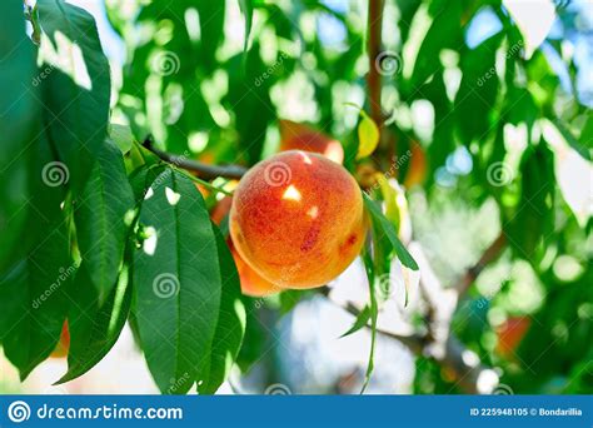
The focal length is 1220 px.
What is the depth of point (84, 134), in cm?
51.2
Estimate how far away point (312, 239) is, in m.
0.65
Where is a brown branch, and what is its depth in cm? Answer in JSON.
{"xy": [197, 164], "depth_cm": 69.9}
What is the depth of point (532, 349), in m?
0.89
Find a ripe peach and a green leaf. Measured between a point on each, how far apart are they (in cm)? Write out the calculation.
Ripe peach: pixel (298, 219), depth ≈ 65.6 cm
Green leaf: pixel (175, 282), depth ≈ 55.1 cm
Gap in the image plane ≈ 6.2 cm
Depth gap = 65.6 - 55.1 = 10.5 cm
Straight-line distance = √(gap in the image plane² + depth gap²) = √(6.2² + 10.5²) = 12.2 cm
